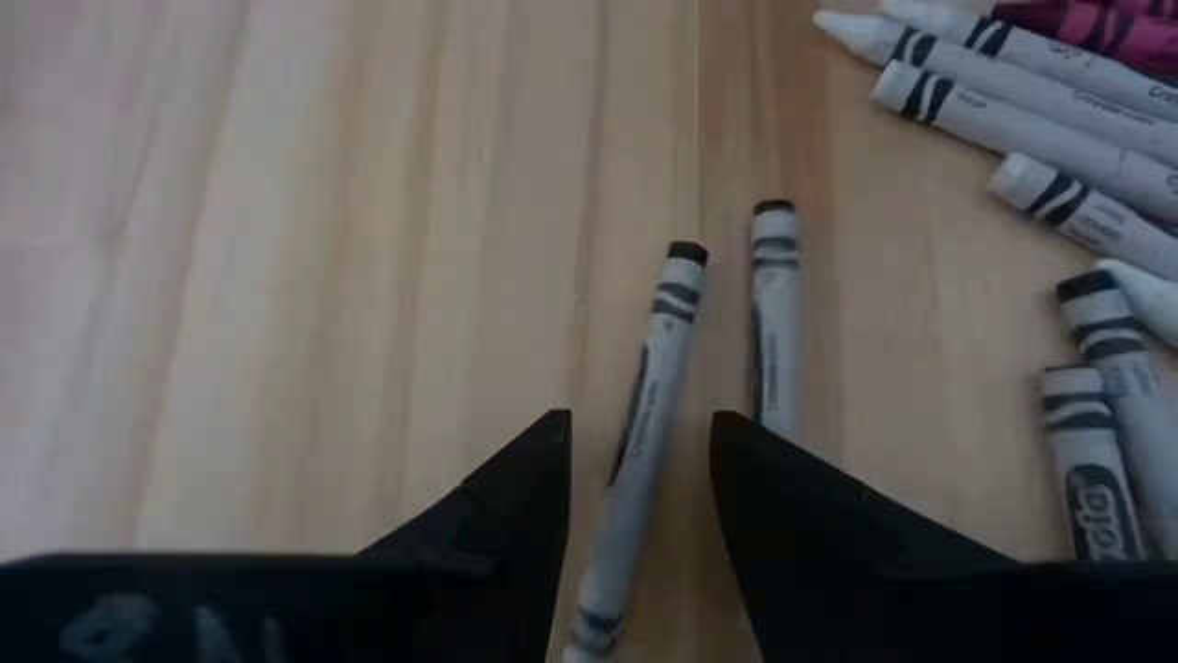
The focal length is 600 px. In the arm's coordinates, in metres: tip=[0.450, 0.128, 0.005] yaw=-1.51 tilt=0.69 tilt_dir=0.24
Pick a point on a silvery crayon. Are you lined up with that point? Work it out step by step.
Silvery crayon: pixel (1057, 201)
Where the gripper would land if lowered vertically: (648, 441)
Error right in the image ≈ 0.078 m
Error up in the image ≈ 0.041 m
Image right, in the arm's axes = (cos(yaw), sin(yaw)) = (cos(-1.51), sin(-1.51)) = (0.061, -0.998)
Image up, in the arm's axes = (-sin(yaw), cos(yaw)) = (0.998, 0.061)
Move = error right × image right + error up × image up = 0.078 × (0.061, -0.998) + 0.041 × (0.998, 0.061) = (0.046, -0.075) m
Target = tip + move = (0.450, 0.128) + (0.046, -0.075) = (0.496, 0.053) m
Distance to move = √(0.046² + (-0.075)²) = 0.088 m
Lined up (within 0.02 m)? 0.088 ≥ 0.02, so no
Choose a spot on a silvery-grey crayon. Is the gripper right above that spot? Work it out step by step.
Silvery-grey crayon: pixel (602, 595)
Where the gripper would land if lowered vertically: (648, 441)
Error right in the image ≈ -0.009 m
Error up in the image ≈ -0.027 m
Image right, in the arm's axes = (cos(yaw), sin(yaw)) = (cos(-1.51), sin(-1.51)) = (0.061, -0.998)
Image up, in the arm's axes = (-sin(yaw), cos(yaw)) = (0.998, 0.061)
Move = error right × image right + error up × image up = -0.009 × (0.061, -0.998) + (-0.027) × (0.998, 0.061) = (-0.027, 0.007) m
Target = tip + move = (0.450, 0.128) + (-0.027, 0.007) = (0.423, 0.135) m
Distance to move = √((-0.027)² + 0.007²) = 0.028 m
Lined up (within 0.02 m)? 0.028 ≥ 0.02, so no
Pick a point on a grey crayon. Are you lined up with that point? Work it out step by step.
Grey crayon: pixel (1077, 411)
Where the gripper would land if lowered vertically: (648, 441)
Error right in the image ≈ 0.073 m
Error up in the image ≈ 0.003 m
Image right, in the arm's axes = (cos(yaw), sin(yaw)) = (cos(-1.51), sin(-1.51)) = (0.061, -0.998)
Image up, in the arm's axes = (-sin(yaw), cos(yaw)) = (0.998, 0.061)
Move = error right × image right + error up × image up = 0.073 × (0.061, -0.998) + 0.003 × (0.998, 0.061) = (0.007, -0.073) m
Target = tip + move = (0.450, 0.128) + (0.007, -0.073) = (0.457, 0.055) m
Distance to move = √(0.007² + (-0.073)²) = 0.073 m
Lined up (within 0.02 m)? 0.073 ≥ 0.02, so no
